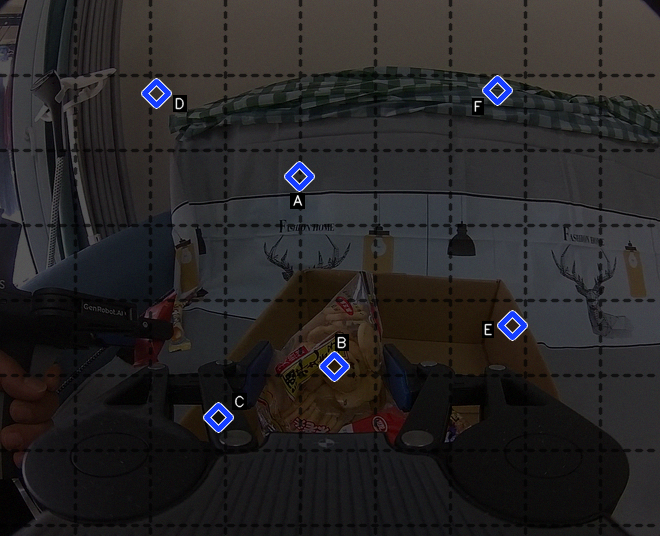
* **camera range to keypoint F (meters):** 0.508
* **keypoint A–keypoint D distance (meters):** 0.682
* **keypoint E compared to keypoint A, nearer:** keypoint E
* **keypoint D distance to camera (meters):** 0.801
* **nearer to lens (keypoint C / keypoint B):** keypoint C
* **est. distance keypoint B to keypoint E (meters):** 0.278
